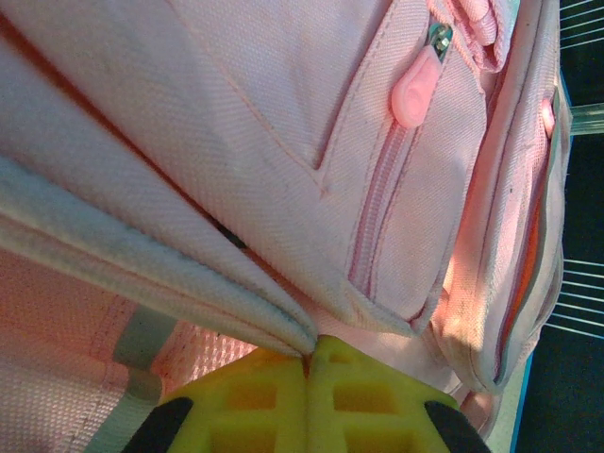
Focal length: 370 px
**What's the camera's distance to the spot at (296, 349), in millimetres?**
79mm from the camera.

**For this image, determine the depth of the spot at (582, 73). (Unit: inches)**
Its depth is about 22.3in.

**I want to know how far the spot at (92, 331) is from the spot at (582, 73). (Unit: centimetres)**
Roughly 73.5cm.

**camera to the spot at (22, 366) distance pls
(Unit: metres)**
Depth: 0.066m.

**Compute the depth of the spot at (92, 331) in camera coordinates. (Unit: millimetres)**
Close to 73mm.

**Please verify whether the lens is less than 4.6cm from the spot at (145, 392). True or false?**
false

